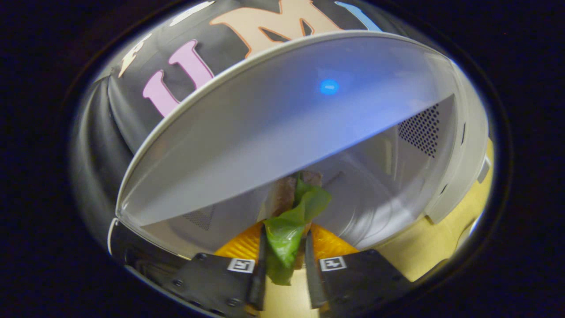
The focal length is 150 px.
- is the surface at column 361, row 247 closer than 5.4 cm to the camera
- Nope.
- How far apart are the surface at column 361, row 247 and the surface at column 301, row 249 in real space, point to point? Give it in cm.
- That's roughly 9.8 cm.
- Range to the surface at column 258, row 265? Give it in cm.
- 6.2 cm from the camera.
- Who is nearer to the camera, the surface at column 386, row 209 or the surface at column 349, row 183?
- The nearer one is the surface at column 386, row 209.
